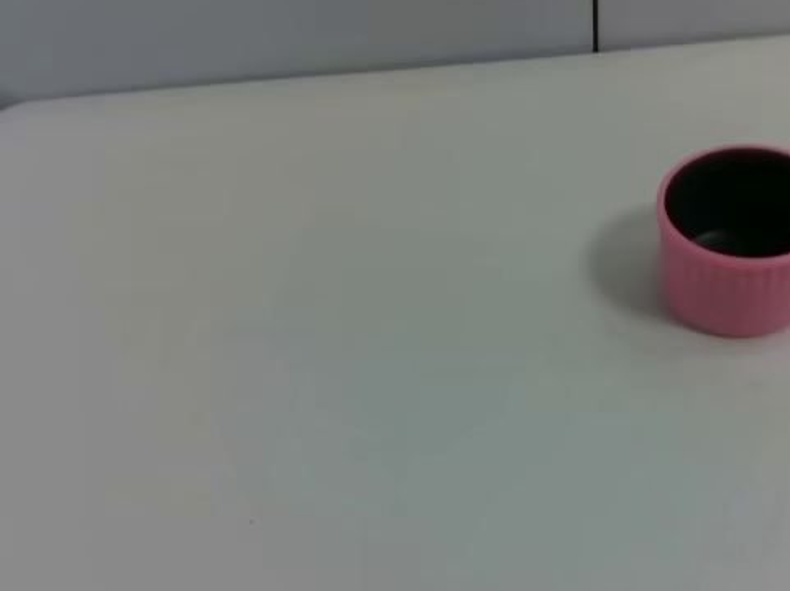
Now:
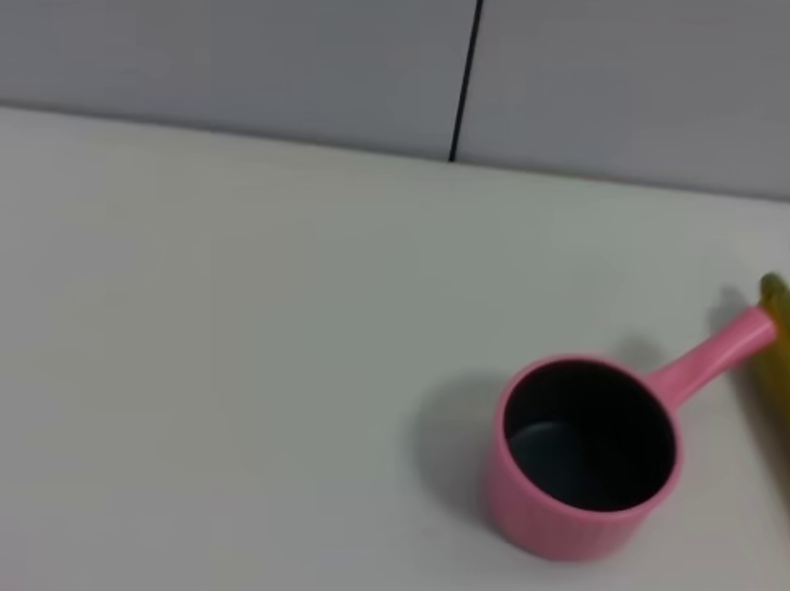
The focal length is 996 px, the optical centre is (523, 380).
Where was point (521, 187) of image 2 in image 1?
[660, 61]
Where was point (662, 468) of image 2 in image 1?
out of view
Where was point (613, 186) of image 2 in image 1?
[748, 43]
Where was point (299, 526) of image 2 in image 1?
[502, 337]
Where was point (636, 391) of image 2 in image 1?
[786, 165]
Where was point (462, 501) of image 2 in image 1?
[642, 302]
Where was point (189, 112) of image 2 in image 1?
[365, 60]
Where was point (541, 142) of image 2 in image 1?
[670, 15]
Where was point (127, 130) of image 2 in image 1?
[318, 84]
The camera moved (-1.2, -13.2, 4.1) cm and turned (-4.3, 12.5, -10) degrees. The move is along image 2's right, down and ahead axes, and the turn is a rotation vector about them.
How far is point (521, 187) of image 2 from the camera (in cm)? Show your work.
Match in image 1: (660, 61)
Lens distortion: small
Corrected for the turn = (660, 61) rotated by (4.3, -12.5, 10) degrees = (504, -9)
Disparity in y = -9 - 187 = -196 px
Pixels from centre = -9 - 380 = -389 px
Depth = (focal length × move down - pixels from centre × move ahead) / disparity = (996 × (-13.2) - (-389) × 4.1) / (-196) = (-13147.2 - (-1594.9)) / (-196) = -11552.3 / (-196) = 58.9 cm
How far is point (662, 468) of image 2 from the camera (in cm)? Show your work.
Match in image 1: out of view, so can't triangulate
Depth ≈ 43.7 cm
